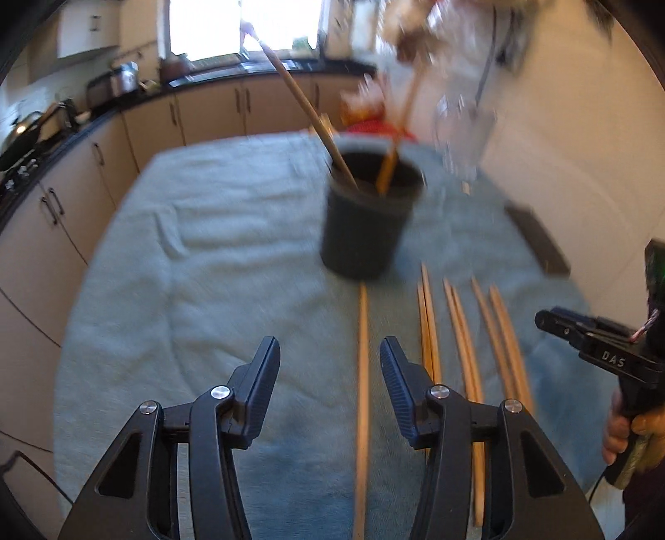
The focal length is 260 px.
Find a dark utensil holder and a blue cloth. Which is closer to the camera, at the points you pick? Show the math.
Dark utensil holder: pixel (363, 227), depth ~ 19.2 cm
Blue cloth: pixel (206, 263), depth ~ 23.9 cm
Compare the depths: 19.2 < 23.9
Closer to the camera: dark utensil holder
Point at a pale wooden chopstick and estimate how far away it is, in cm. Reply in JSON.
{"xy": [511, 342], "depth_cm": 20.8}
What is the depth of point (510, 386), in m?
0.18
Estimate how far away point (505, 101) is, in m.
0.42
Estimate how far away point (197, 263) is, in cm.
23.7
